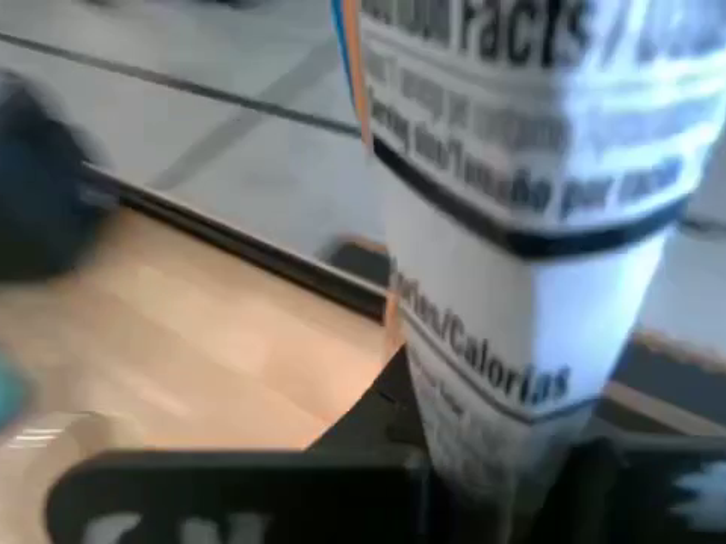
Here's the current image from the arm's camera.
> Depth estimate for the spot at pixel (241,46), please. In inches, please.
About 114 inches.
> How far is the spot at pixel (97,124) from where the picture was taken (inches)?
About 96 inches.
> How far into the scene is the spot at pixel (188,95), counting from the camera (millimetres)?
About 2548 millimetres.
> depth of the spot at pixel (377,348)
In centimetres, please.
About 44 centimetres.
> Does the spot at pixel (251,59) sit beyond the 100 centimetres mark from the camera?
Yep.
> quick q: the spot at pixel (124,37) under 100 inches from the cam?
Nope.
